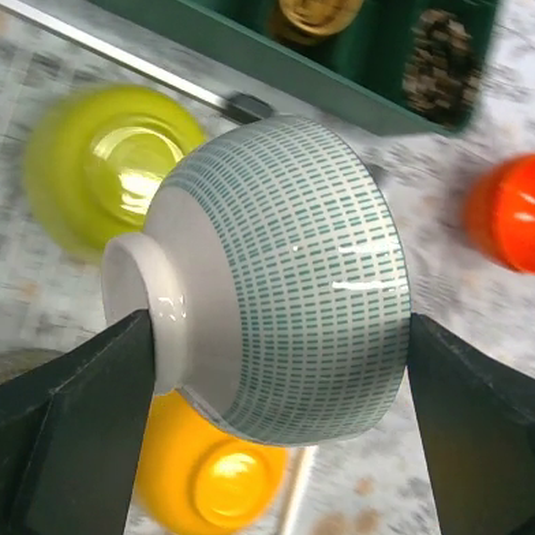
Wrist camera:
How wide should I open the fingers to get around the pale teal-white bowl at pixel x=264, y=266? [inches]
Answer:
3 inches
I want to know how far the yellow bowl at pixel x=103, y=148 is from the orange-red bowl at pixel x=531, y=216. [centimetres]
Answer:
40 centimetres
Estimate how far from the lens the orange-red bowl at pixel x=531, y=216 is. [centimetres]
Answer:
50 centimetres
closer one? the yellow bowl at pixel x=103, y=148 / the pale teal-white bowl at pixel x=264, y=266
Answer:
The pale teal-white bowl
